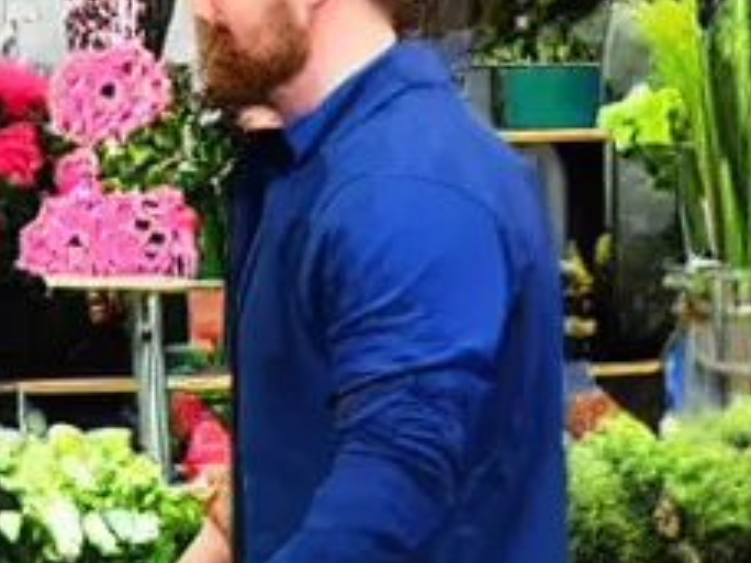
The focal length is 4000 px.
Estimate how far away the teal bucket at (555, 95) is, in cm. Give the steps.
Edge pixels: (498, 97), (601, 95)
True size: about 23.2 cm
Size in pixels = sqrt((601 - 498)^2 + (97 - 95)^2) = 103 px
Depth = focal length * true size / size in pixels = 4000 * 23.2 / 103 = 901.0 cm
